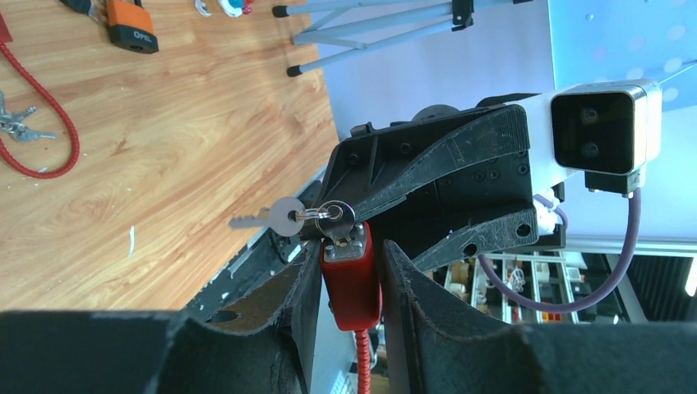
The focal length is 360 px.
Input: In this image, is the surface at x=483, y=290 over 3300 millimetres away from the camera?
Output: Yep
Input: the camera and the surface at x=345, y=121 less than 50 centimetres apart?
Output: Nope
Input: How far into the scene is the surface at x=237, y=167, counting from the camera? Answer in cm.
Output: 53.4 centimetres
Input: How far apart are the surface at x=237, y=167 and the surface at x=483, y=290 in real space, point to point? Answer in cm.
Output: 500.4 centimetres
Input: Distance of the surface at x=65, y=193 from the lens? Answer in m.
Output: 0.322 metres
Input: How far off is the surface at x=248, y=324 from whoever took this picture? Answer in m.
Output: 0.062 metres
